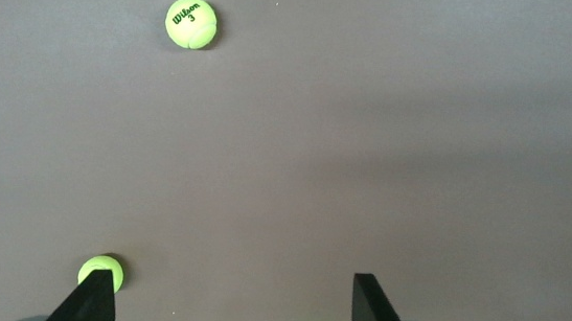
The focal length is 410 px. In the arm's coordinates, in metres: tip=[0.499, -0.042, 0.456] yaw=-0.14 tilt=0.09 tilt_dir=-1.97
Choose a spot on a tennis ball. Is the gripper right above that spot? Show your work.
Tennis ball: pixel (189, 18)
Spot straight below the gripper: (259, 130)
Offset right in the image ≈ -0.087 m
Offset up in the image ≈ 0.159 m
Image right, in the arm's axes = (cos(yaw), sin(yaw)) = (cos(-0.14), sin(-0.14)) = (0.990, -0.140)
Image up, in the arm's axes = (-sin(yaw), cos(yaw)) = (0.140, 0.990)
Move = offset right * image right + offset up * image up = -0.087 * (0.990, -0.140) + 0.159 * (0.140, 0.990) = (-0.064, 0.170) m
Target = tip + move = (0.499, -0.042) + (-0.064, 0.170) = (0.435, 0.128) m
Distance to move = sqrt((-0.064)^2 + 0.170^2) = 0.182 m
Lined up (within 0.02 m)? 0.182 >= 0.02, so no
